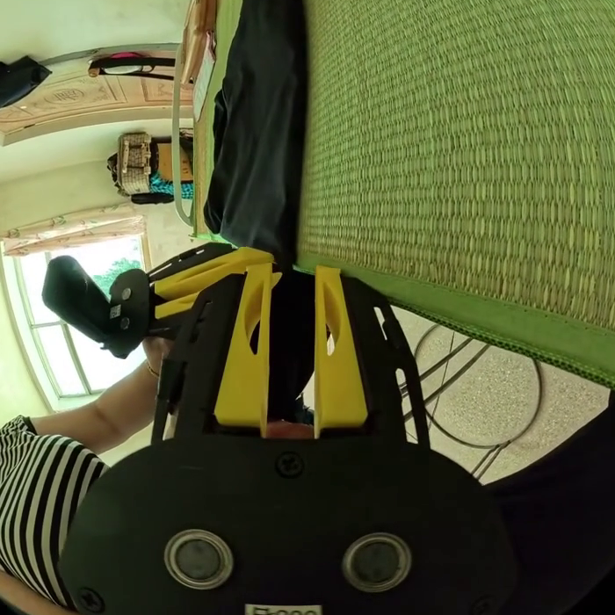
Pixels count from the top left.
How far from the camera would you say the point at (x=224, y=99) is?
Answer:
Estimated at 39.8 cm.
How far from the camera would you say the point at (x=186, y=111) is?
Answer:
Estimated at 176.6 cm.
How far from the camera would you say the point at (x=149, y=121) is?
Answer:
Estimated at 169.9 cm.
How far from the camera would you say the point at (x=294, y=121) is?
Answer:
Estimated at 23.4 cm.
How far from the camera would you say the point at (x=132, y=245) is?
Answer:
Estimated at 303.4 cm.
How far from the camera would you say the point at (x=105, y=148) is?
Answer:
Estimated at 199.3 cm.
